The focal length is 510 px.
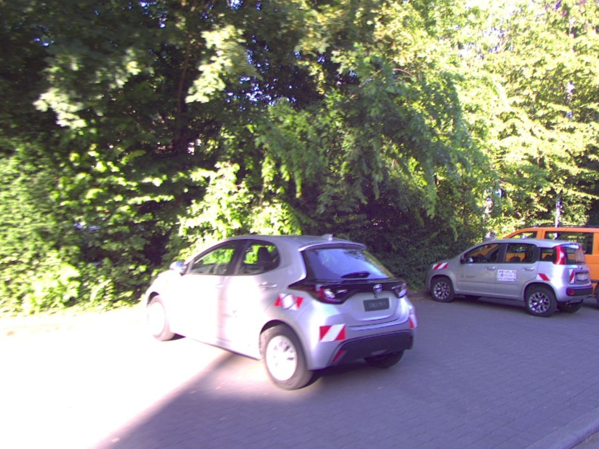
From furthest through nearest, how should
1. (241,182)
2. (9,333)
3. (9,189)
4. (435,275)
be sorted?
(435,275) → (241,182) → (9,189) → (9,333)

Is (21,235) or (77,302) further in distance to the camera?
(77,302)

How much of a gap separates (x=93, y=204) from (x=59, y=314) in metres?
1.77

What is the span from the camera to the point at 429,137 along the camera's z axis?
9267mm

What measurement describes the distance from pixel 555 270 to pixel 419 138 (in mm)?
4918

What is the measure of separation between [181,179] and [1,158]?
3.12m

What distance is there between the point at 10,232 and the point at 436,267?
958 cm

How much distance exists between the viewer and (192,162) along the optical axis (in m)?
10.4

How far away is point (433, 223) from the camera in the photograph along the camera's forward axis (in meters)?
14.7

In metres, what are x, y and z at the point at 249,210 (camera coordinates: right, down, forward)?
(-1.06, -0.28, 10.54)

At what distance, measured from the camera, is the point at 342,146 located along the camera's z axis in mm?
9588

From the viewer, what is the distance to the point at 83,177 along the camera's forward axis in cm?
790

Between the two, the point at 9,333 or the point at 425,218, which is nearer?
the point at 9,333

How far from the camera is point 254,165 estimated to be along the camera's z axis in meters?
10.2

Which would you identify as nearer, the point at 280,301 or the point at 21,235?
the point at 280,301

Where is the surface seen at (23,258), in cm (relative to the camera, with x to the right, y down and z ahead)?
(-416, 49, 730)

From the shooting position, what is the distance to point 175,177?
29.4 feet

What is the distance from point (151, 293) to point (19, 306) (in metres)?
2.21

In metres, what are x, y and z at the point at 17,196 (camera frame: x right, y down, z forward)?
(-4.20, -0.40, 7.24)

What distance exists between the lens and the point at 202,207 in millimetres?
10182

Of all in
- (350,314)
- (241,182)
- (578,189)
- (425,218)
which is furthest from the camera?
(578,189)

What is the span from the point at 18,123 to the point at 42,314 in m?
2.80

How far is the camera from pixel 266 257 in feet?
19.1
